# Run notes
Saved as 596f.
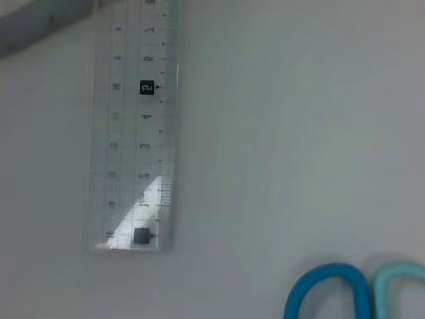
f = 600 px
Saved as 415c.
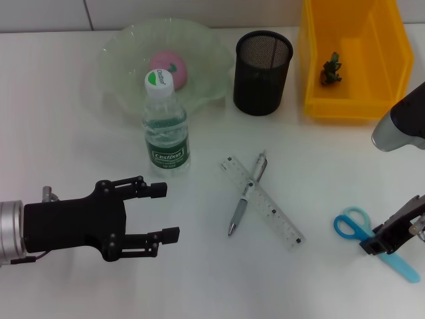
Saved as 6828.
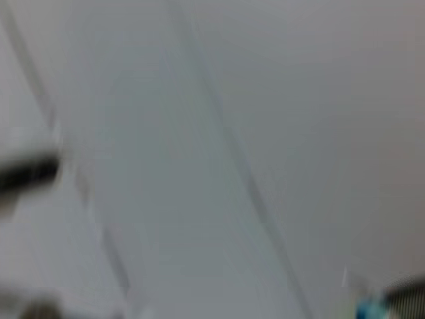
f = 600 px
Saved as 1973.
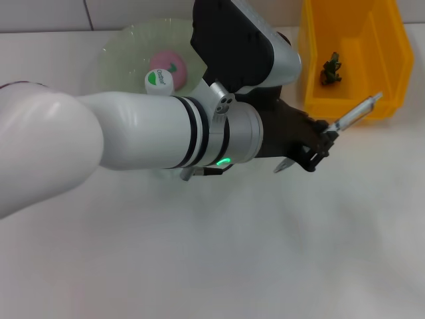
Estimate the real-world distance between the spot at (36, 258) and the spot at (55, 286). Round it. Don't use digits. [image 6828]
Six centimetres.
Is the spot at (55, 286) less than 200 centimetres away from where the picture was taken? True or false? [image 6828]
True.
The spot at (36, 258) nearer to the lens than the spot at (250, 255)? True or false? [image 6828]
False.
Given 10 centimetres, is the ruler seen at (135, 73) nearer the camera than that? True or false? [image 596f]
False.
